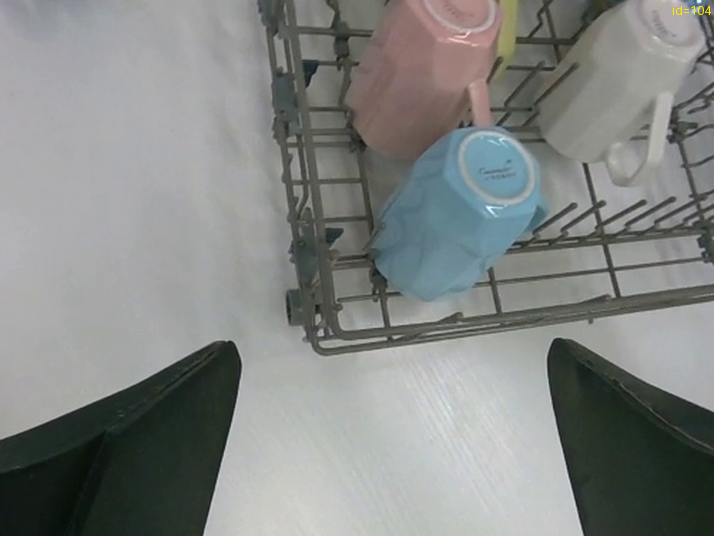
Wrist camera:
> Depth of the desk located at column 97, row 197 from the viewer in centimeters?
About 40.4 cm
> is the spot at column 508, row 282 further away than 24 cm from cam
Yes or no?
Yes
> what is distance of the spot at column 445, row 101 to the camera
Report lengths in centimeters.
About 34.7 cm
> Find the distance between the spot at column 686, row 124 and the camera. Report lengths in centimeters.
About 49.4 cm
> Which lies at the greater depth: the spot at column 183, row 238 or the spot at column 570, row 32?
The spot at column 570, row 32
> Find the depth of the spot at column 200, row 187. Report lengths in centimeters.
About 42.2 cm
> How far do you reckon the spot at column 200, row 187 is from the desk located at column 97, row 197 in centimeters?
About 7.0 cm
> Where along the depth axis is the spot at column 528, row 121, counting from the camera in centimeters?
About 44.6 cm
